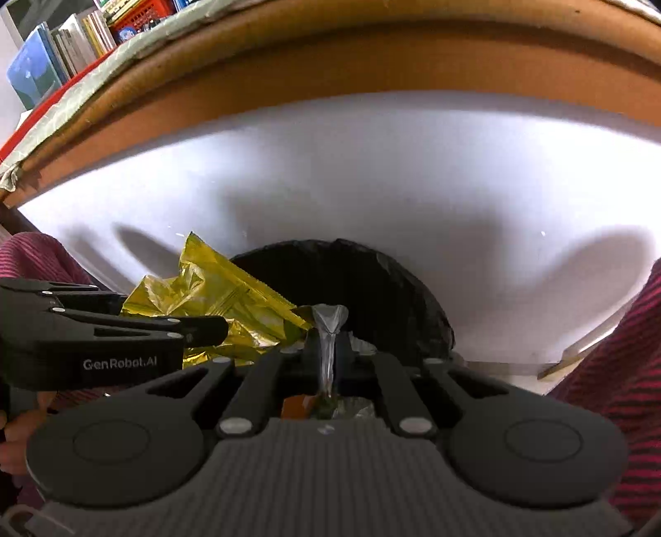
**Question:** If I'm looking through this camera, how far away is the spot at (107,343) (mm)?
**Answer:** 88 millimeters

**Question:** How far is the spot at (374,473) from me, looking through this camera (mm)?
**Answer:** 43 millimeters

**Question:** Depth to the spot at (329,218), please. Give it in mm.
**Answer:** 288 millimeters

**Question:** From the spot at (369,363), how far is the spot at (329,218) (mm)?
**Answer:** 208 millimeters

